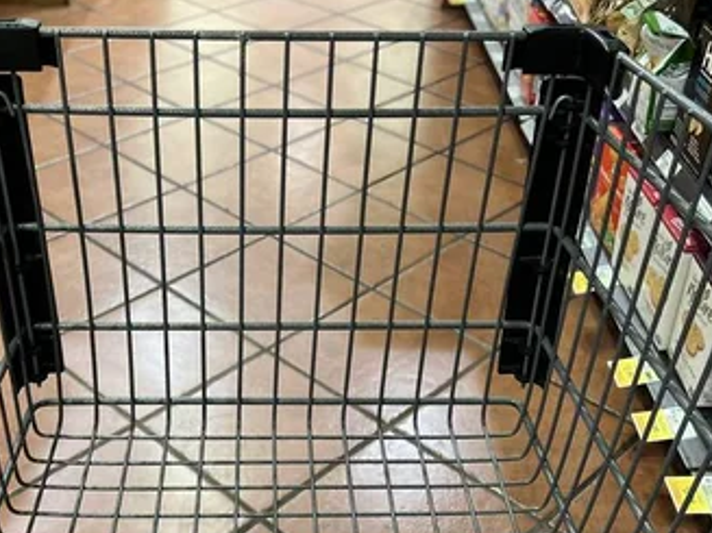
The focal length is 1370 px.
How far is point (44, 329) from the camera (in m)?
1.24
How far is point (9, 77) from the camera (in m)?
1.13
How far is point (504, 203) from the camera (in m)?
2.10
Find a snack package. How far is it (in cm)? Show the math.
Position in the image: (710, 331)
Edge pixels: (706, 242), (710, 405)
Size in the image = sqrt((710 - 706)^2 + (405 - 242)^2) = 163 px
Physical size: about 17.0 cm
Distance from the camera = focal length * physical size / size in the image = 1370 * 17.0 / 163 = 142.9 cm
